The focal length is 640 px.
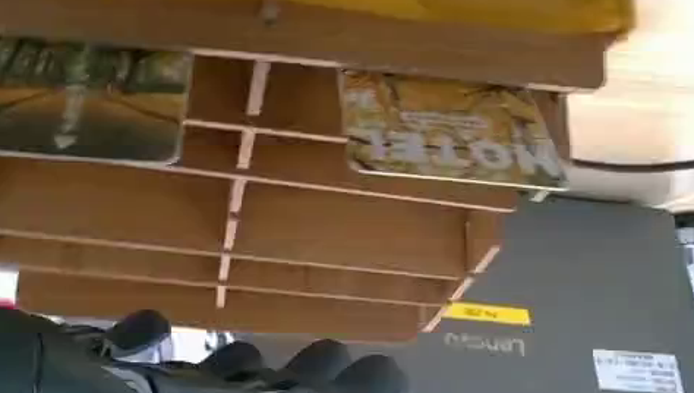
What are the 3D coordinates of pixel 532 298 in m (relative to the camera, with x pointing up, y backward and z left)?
(-0.079, -0.520, -0.140)

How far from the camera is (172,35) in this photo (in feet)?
0.541

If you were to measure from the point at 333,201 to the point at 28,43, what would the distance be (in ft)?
0.465

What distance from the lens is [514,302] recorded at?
0.515 meters

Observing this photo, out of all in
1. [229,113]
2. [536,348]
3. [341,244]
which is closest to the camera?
[229,113]

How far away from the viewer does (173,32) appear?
0.542 ft

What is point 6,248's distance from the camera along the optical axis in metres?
0.250

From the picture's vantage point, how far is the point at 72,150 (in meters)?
0.141

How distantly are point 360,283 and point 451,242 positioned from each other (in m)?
0.043

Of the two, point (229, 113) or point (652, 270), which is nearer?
point (229, 113)

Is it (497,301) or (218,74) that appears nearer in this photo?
(218,74)

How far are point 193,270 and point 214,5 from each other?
0.441ft

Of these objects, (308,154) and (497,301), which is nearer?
(308,154)

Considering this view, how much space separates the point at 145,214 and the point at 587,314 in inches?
15.52

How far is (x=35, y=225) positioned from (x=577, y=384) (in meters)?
0.412

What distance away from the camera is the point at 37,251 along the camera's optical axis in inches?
9.98

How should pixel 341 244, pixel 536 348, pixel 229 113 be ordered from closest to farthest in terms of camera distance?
pixel 229 113
pixel 341 244
pixel 536 348

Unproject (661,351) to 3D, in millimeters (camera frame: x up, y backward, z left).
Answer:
(-118, -526, -235)

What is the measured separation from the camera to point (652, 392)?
0.508 m

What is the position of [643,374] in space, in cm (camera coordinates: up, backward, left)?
(-13.3, -51.3, -21.8)

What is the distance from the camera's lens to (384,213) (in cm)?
27.3

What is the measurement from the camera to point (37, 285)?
0.276 m

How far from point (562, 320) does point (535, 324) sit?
24 millimetres
